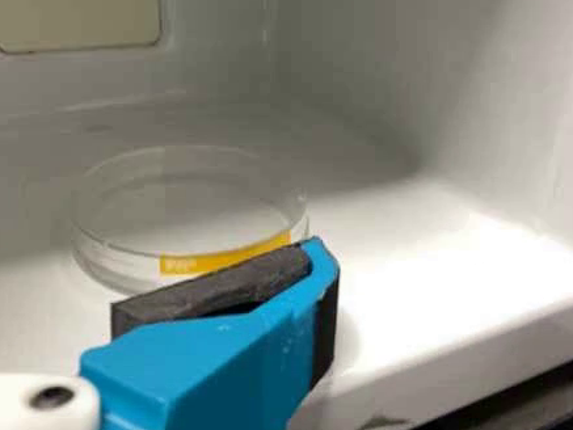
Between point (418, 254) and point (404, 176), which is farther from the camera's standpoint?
point (404, 176)

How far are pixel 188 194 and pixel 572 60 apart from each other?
0.523 feet

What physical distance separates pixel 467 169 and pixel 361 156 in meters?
0.067

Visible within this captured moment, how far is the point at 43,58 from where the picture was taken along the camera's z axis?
0.348m

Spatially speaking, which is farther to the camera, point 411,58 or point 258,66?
point 258,66

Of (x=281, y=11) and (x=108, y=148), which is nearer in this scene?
(x=108, y=148)

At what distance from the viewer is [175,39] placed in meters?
0.381

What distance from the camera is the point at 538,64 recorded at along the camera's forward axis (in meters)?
0.235

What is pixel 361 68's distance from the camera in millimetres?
335

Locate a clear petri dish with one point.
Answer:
(184, 209)

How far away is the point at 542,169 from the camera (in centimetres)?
24.3

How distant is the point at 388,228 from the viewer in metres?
0.261

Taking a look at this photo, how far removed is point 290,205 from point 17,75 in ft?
0.693

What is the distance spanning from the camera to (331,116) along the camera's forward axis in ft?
1.206

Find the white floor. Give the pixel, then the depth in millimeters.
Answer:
(459, 266), 236 millimeters

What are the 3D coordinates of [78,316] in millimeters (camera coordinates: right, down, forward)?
(-70, 34, 195)

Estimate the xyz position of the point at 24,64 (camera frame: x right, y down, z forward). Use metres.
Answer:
(-0.158, -0.091, 0.344)

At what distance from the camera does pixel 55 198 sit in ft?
0.881

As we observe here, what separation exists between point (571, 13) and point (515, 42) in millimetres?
26
